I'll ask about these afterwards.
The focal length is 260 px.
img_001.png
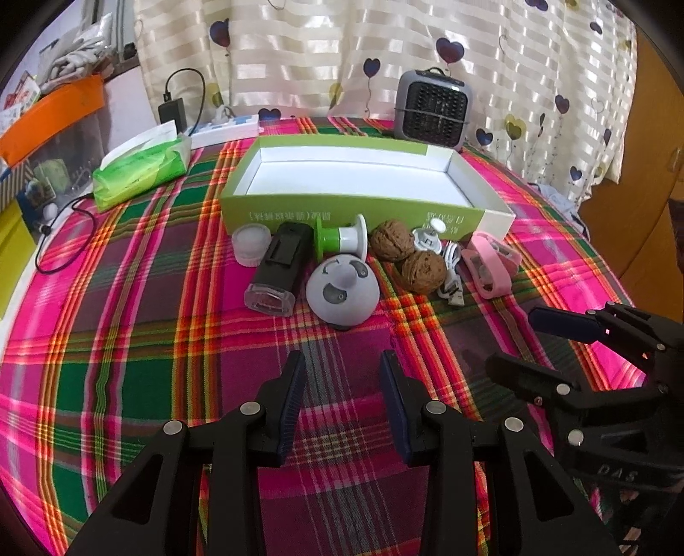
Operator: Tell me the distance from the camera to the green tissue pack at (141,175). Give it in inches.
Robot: Roughly 8.8 inches.
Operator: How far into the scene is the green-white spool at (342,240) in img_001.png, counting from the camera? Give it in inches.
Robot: Roughly 6.3 inches.
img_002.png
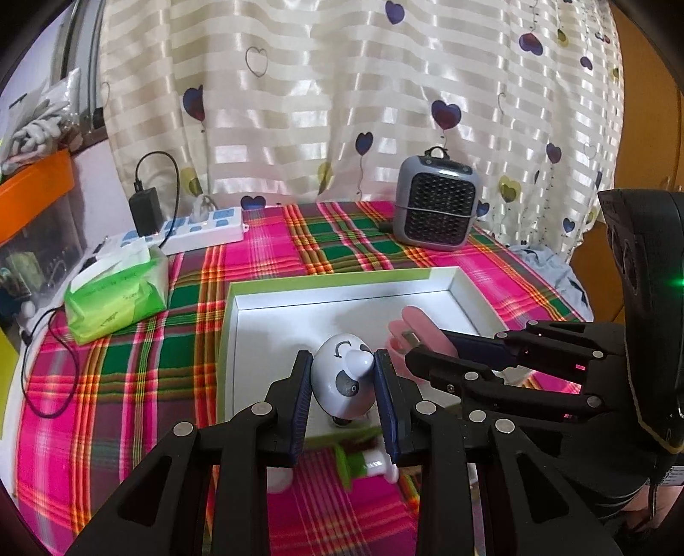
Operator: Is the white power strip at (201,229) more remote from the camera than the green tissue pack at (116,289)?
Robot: Yep.
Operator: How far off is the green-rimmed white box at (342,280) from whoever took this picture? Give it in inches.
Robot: Roughly 9.9 inches.
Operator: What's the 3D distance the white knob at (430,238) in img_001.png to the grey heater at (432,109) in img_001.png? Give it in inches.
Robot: Roughly 11.0 inches.
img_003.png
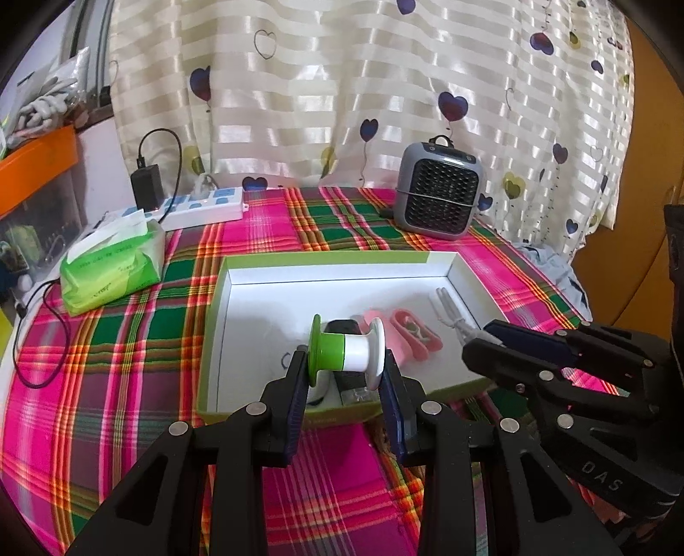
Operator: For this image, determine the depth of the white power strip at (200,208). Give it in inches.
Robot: Roughly 12.6 inches.
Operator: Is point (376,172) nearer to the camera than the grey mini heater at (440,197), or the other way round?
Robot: The grey mini heater at (440,197).
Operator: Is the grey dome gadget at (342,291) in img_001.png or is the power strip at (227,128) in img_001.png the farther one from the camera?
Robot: The power strip.
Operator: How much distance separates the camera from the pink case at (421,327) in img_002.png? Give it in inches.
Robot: Roughly 5.9 inches.
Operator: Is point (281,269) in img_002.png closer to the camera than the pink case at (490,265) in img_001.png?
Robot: Nope.
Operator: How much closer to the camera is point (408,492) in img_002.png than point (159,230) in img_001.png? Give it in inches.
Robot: 2.5 inches.
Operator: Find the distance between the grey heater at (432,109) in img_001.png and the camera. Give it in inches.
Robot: Roughly 12.2 inches.
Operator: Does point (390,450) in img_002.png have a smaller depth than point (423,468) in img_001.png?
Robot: Yep.
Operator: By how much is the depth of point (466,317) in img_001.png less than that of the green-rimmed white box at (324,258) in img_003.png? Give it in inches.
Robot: 3.3 inches.
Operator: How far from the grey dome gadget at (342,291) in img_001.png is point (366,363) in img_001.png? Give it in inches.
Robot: Roughly 1.6 inches.
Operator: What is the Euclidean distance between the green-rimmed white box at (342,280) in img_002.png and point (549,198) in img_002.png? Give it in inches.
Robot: Roughly 32.2 inches.
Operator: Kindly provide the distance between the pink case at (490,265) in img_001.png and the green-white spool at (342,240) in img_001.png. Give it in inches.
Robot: Roughly 4.0 inches.
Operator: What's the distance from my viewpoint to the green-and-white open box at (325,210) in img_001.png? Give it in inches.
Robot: Roughly 6.9 inches.
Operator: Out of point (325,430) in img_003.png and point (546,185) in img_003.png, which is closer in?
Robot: Point (325,430) in img_003.png.
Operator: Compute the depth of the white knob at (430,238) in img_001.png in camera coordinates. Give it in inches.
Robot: Roughly 6.9 inches.
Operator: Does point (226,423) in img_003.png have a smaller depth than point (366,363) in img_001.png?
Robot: Yep.
